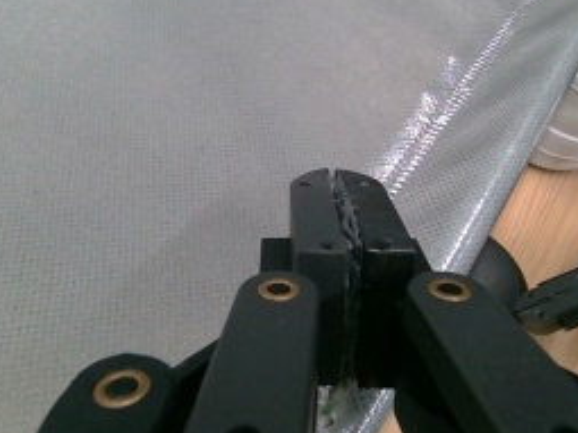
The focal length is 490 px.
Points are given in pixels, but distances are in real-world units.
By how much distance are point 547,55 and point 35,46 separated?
0.16m

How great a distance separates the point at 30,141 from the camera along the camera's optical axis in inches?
5.50

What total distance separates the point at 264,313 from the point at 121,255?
0.07m

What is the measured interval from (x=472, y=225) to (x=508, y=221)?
0.29m

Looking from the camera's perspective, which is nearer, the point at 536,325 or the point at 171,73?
the point at 171,73

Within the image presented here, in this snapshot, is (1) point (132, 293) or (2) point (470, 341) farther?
(1) point (132, 293)

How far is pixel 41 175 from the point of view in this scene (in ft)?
0.45

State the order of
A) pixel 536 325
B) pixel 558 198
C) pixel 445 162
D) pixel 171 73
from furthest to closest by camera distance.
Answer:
pixel 558 198 → pixel 536 325 → pixel 171 73 → pixel 445 162

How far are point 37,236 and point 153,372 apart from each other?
0.09 m

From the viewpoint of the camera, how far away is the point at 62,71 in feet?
0.50

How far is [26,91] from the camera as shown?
14.6 cm

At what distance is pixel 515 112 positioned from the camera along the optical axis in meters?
0.14

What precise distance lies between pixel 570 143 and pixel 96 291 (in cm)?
36.0

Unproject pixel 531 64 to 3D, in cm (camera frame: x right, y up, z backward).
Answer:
(7.5, 4.7, -15.1)

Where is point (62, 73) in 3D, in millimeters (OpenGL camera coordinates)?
(-71, 45, -151)

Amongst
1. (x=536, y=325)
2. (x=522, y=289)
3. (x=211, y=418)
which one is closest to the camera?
(x=211, y=418)

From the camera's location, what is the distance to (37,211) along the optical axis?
0.430 feet

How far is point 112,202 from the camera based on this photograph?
13.6 cm

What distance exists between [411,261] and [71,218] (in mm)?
94

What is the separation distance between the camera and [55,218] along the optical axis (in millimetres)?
131

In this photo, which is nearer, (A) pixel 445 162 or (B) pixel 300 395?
(B) pixel 300 395

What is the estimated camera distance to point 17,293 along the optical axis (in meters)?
0.12

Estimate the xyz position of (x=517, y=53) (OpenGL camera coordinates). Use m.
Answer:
(0.074, 0.053, -0.159)
